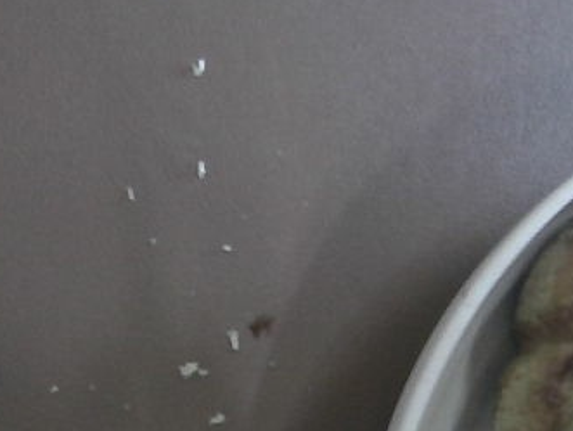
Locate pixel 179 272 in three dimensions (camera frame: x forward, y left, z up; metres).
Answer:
(0.153, 0.020, -0.011)

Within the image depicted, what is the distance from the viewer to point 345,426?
16.4 centimetres

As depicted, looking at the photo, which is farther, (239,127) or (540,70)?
(540,70)

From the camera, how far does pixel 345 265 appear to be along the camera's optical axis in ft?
0.543

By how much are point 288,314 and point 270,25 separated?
2.25 inches

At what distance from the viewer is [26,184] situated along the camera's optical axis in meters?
0.145

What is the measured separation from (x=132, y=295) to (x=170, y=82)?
4.1cm

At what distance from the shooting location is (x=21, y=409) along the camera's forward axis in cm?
14.3

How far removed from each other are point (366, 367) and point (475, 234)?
39mm

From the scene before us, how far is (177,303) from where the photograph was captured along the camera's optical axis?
153 mm

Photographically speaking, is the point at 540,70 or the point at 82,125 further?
the point at 540,70

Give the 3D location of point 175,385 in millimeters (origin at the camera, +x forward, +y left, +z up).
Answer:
(152, 21, -32)

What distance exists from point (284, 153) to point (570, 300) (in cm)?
6.2

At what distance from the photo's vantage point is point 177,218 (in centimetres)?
15.4

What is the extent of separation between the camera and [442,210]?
0.174 m

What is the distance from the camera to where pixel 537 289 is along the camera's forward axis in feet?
0.524

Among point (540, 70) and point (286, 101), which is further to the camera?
point (540, 70)

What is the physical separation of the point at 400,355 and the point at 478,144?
0.050 metres

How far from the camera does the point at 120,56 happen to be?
151 millimetres

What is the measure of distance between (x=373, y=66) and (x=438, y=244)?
4.0cm

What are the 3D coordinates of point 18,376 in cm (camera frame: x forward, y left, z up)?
(14.3, 4.8, -2.9)
